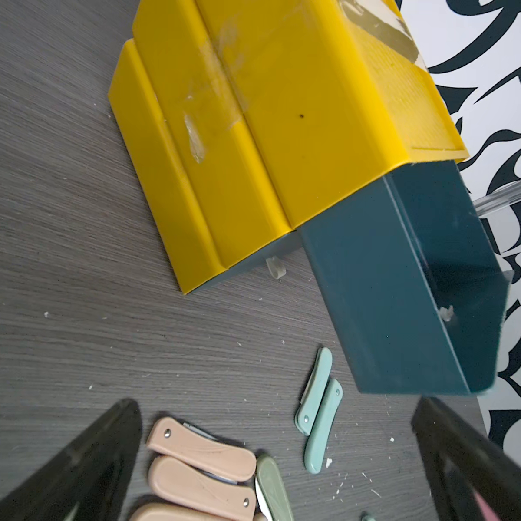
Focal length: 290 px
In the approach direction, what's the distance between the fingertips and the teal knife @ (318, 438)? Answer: About 134 mm.
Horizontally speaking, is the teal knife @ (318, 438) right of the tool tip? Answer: yes
